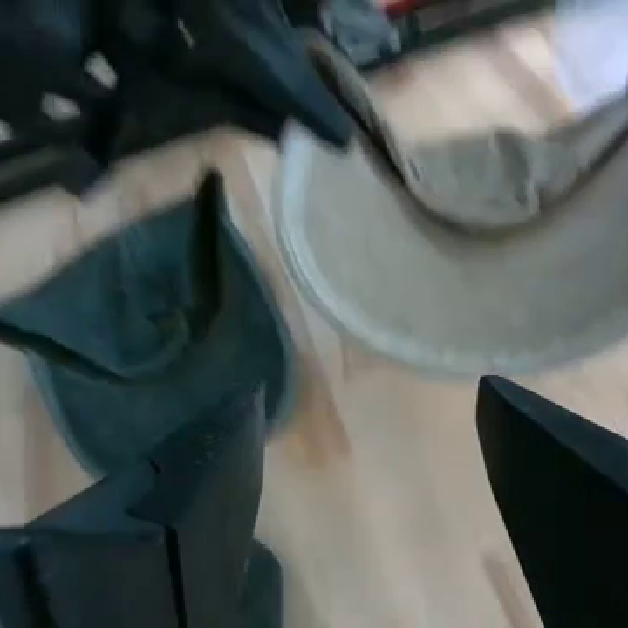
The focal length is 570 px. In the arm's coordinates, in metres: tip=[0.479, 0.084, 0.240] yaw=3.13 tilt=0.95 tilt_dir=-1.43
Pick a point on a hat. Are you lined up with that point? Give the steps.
Hat: at (147, 332)
Where the gripper would land if lowered vertically: (445, 586)
Offset right in the picture ≈ -0.189 m
Offset up in the picture ≈ 0.166 m
Picture right, in the arm's axes = (cos(yaw), sin(yaw)) = (cos(3.13), sin(3.13)) = (-1.000, 0.012)
Picture up, in the arm's axes = (-sin(yaw), cos(yaw)) = (-0.012, -1.000)
Move = offset right × picture right + offset up × picture up = -0.189 × (-1.000, 0.012) + 0.166 × (-0.012, -1.000) = (0.187, -0.168) m
Goal = tip + move = (0.479, 0.084) + (0.187, -0.168) = (0.666, -0.084) m
Distance to move = √(0.187² + (-0.168)²) = 0.251 m
Lined up (within 0.02 m)? 0.251 ≥ 0.02, so no
